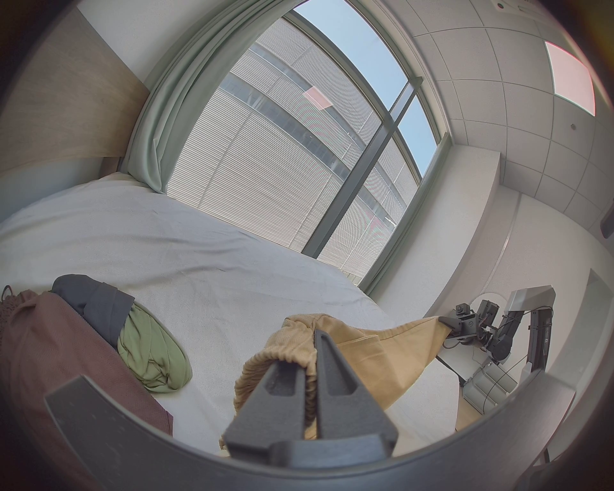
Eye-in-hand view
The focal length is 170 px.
### I need the actual distance from point column 244, row 113 to point column 270, row 179, not the on-screen one.
A: 502 mm
B: 348 mm
A

### Give me the depth of point column 414, row 130.
A: 1570 mm
B: 3202 mm
A

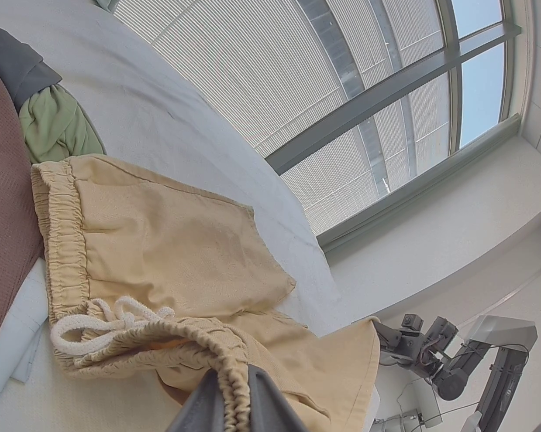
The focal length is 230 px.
### I need the actual distance from point column 218, row 166 to point column 298, row 112, not the on-screen one.
A: 546 mm
B: 1022 mm
B

### Give me the depth of point column 388, row 185.
A: 2020 mm
B: 485 mm
C: 990 mm
A

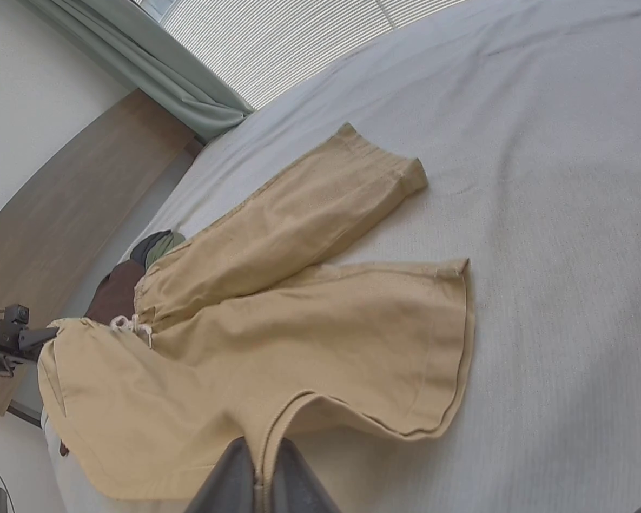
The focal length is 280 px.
### I need the actual distance from point column 307, row 224 to point column 106, row 229, not the on-screen one.
A: 2045 mm
B: 998 mm
B

### Give me the depth of point column 106, row 229.
A: 1893 mm
B: 868 mm
B

